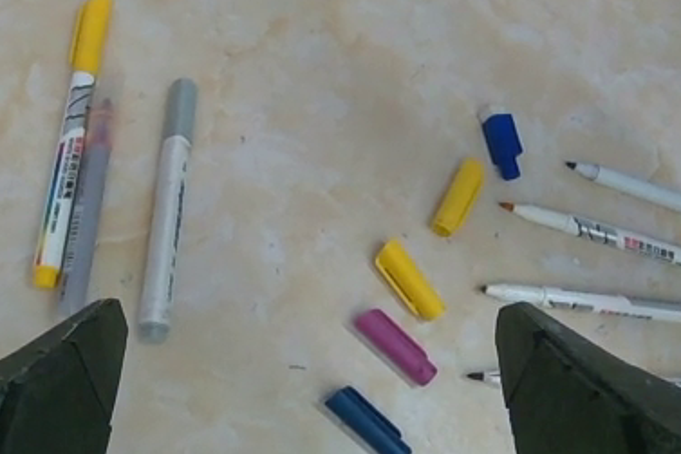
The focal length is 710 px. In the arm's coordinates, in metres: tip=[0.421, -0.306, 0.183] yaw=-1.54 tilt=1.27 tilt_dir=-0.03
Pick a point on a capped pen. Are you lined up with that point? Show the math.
Capped pen: at (65, 149)
Where the gripper would land if lowered straight down: (242, 423)
Offset right in the picture ≈ -0.083 m
Offset up in the picture ≈ 0.112 m
Picture right, in the arm's axes = (cos(yaw), sin(yaw)) = (cos(-1.54), sin(-1.54)) = (0.031, -1.000)
Picture up, in the arm's axes = (-sin(yaw), cos(yaw)) = (1.000, 0.031)
Move = offset right * picture right + offset up * picture up = -0.083 * (0.031, -1.000) + 0.112 * (1.000, 0.031) = (0.109, 0.086) m
New position = tip + move = (0.421, -0.306) + (0.109, 0.086) = (0.530, -0.220) m
Length of the move = sqrt(0.109^2 + 0.086^2) = 0.139 m
Lined up (within 0.02 m)? 0.139 >= 0.02, so no
